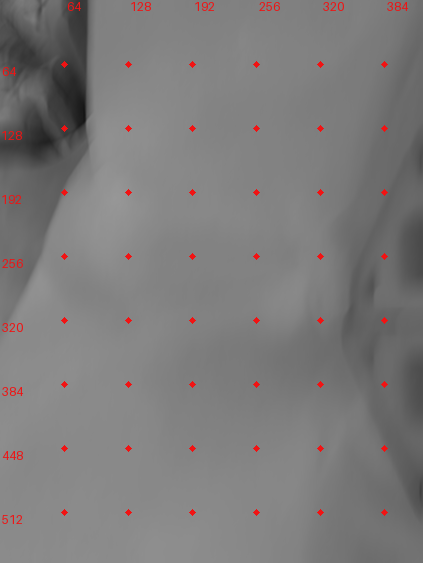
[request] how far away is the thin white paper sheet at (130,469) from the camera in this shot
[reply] Maybe 102 mm.
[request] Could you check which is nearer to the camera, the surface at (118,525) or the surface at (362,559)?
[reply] That's the surface at (362,559).
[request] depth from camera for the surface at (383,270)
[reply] It's about 76 mm away.
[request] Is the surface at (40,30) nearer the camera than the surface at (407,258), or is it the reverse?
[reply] The surface at (407,258) is the nearer one.
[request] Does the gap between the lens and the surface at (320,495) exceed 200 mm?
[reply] no
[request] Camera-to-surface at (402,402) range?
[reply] Looks like 71 mm.
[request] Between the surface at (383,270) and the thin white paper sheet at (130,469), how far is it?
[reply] Approximately 66 mm.
